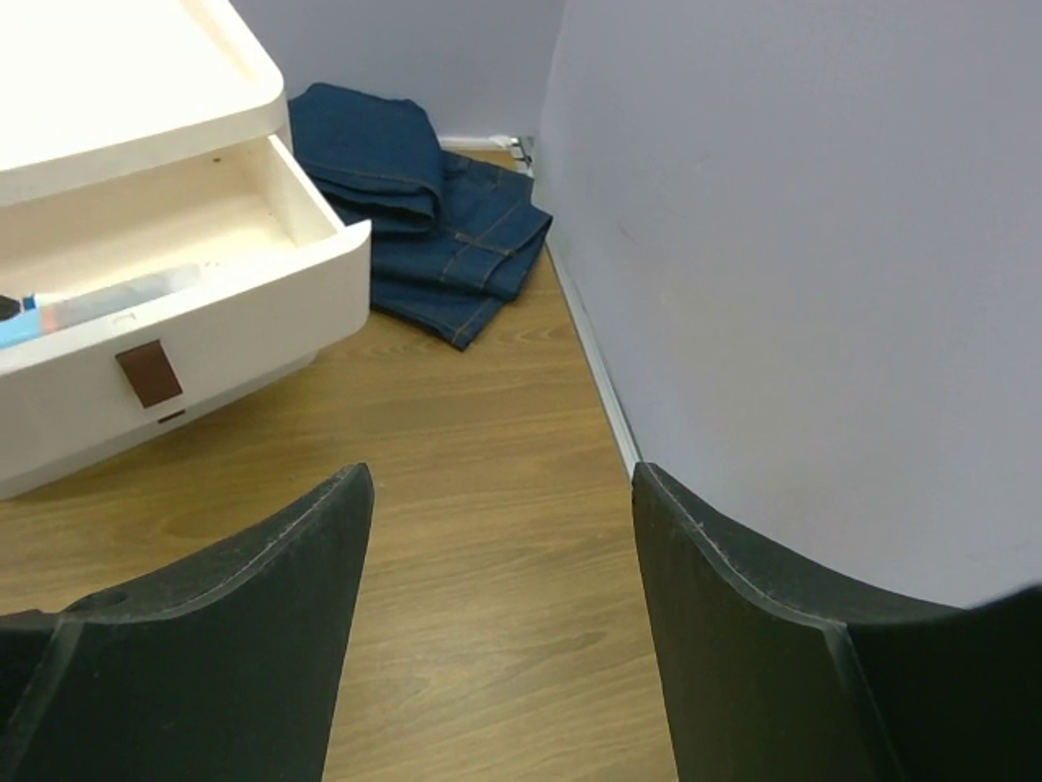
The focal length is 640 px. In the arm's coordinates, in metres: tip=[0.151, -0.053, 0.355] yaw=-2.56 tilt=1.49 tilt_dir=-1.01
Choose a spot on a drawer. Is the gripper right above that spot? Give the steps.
Drawer: at (236, 212)
Where the gripper would land: (428, 716)
Offset right in the image ≈ -0.159 m
Offset up in the image ≈ 0.279 m
Image right, in the arm's axes = (cos(yaw), sin(yaw)) = (cos(-2.56), sin(-2.56)) = (-0.836, -0.549)
Image up, in the arm's axes = (-sin(yaw), cos(yaw)) = (0.549, -0.836)
Move = offset right × image right + offset up × image up = -0.159 × (-0.836, -0.549) + 0.279 × (0.549, -0.836) = (0.286, -0.146) m
Target = tip + move = (0.151, -0.053) + (0.286, -0.146) = (0.437, -0.199) m
Length of the move = √(0.286² + (-0.146)²) = 0.321 m
Lined up (within 0.02 m)? 0.321 ≥ 0.02, so no
